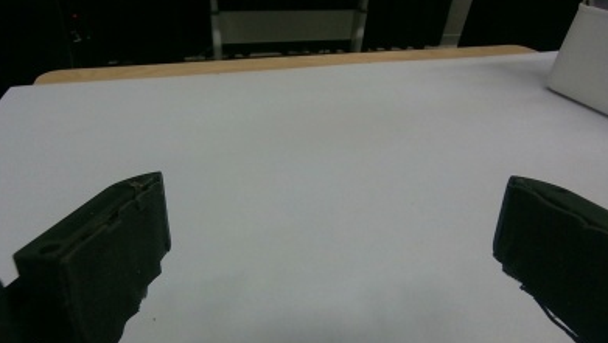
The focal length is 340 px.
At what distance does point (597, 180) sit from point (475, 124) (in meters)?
0.11

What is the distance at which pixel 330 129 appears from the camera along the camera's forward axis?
0.31 meters

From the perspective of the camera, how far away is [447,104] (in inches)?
14.41

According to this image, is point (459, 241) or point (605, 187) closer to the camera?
point (459, 241)

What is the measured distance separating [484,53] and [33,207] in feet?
2.08

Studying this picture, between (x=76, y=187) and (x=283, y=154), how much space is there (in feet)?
0.48

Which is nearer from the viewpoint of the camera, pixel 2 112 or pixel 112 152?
pixel 112 152

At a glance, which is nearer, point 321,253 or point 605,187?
point 321,253

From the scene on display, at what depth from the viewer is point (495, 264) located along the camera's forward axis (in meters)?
0.19

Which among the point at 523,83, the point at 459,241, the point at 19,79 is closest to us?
the point at 459,241

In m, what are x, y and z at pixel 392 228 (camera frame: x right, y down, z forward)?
(0.056, 0.036, 0.212)

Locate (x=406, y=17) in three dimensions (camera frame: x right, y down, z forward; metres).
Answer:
(0.707, -1.062, 2.340)

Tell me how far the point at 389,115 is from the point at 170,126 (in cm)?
20.6

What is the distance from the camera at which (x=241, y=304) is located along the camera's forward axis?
0.535 ft

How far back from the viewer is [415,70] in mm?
444

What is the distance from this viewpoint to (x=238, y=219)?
20.9 centimetres

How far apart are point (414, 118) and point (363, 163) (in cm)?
10.3

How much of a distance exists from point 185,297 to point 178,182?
9.2 centimetres

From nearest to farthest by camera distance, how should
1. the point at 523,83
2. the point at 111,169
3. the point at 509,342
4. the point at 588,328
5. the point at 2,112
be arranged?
the point at 588,328 → the point at 509,342 → the point at 111,169 → the point at 2,112 → the point at 523,83

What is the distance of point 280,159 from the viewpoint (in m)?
0.26

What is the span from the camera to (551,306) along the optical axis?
0.250ft

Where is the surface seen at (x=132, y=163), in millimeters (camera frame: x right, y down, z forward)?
(-125, -6, 245)

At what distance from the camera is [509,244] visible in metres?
0.09
